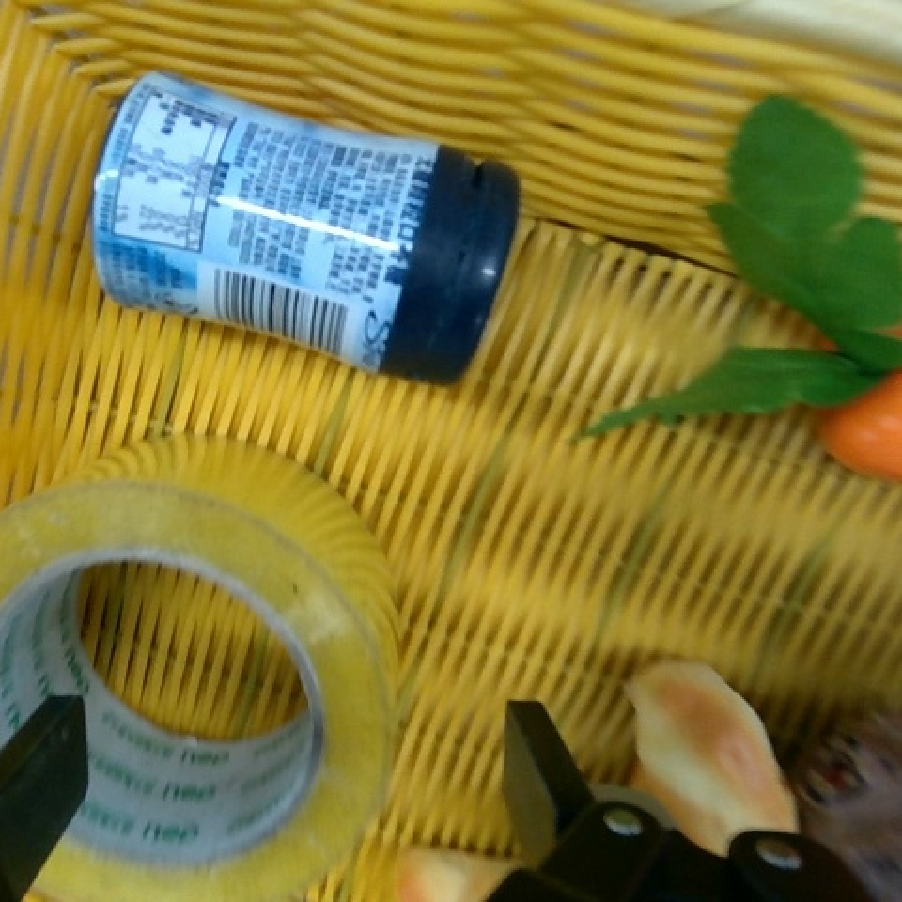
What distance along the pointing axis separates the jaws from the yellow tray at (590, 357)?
Approximately 3.0 cm
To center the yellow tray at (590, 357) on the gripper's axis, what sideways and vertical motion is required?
7.2 cm to the right, 8.1 cm up
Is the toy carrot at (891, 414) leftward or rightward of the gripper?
Right
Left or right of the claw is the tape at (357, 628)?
Right
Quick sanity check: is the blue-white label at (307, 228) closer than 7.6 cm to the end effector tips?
No
